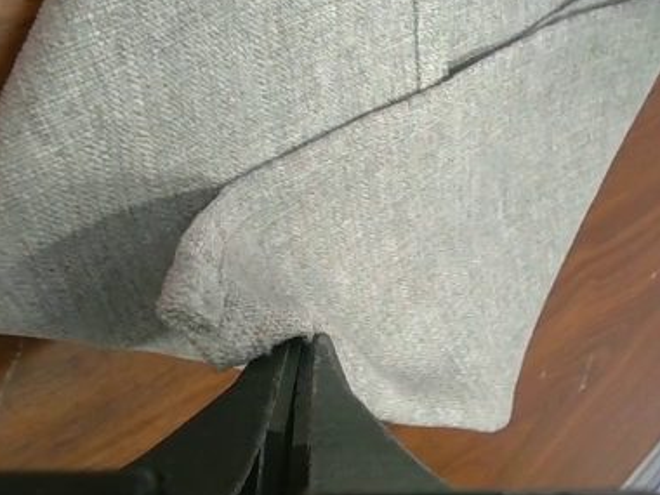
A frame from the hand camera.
end effector to the cloth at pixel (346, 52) axial - 7.3 cm
side offset from the gripper to the cloth - 1.1 cm to the right
